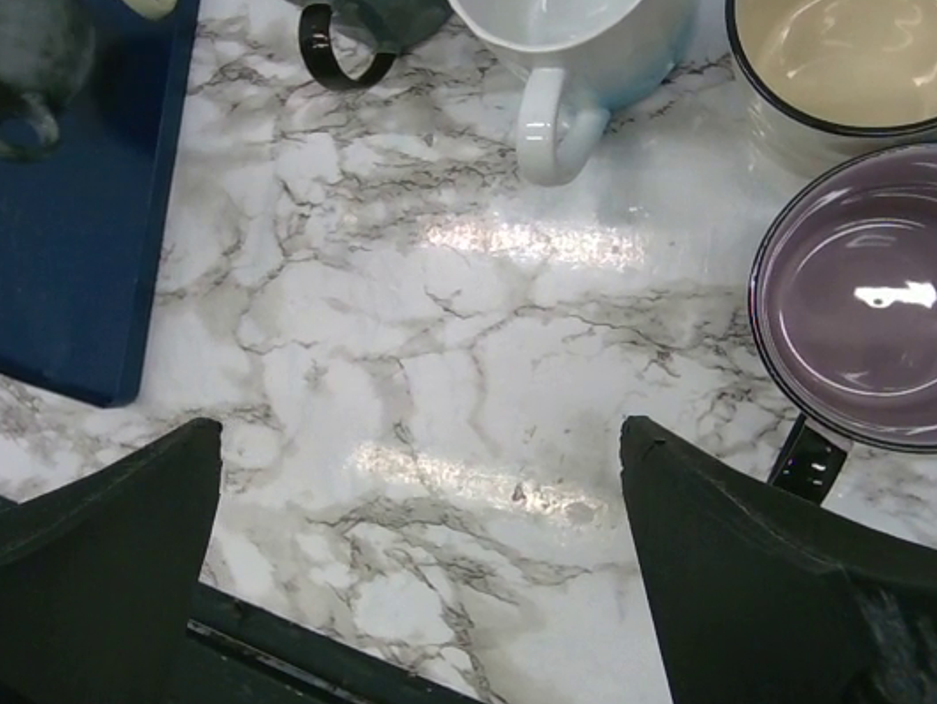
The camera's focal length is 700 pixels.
(1) On a slide of this picture viewed from its printed side, which way from the mauve glazed ceramic mug at pixel 879,271 is the white mug at pixel 580,0, left or right?
[A] right
[B] left
Solution: [B]
(2) To separate the mauve glazed ceramic mug at pixel 879,271 from the white mug at pixel 580,0 by inserting the gripper between them, on which side of the mauve glazed ceramic mug at pixel 879,271 does it enter in the image, right or left?
[A] left
[B] right
Solution: [A]
(3) Measuring distance in pixels from the image's bottom edge, which of the mauve glazed ceramic mug at pixel 879,271 or the white mug at pixel 580,0 is closer?
[A] the white mug
[B] the mauve glazed ceramic mug
Solution: [B]
(4) If this photo were rotated a quarter turn clockwise, which part would the navy rectangular tray at pixel 46,248 end up in, top or bottom?
[A] top
[B] bottom
Solution: [A]
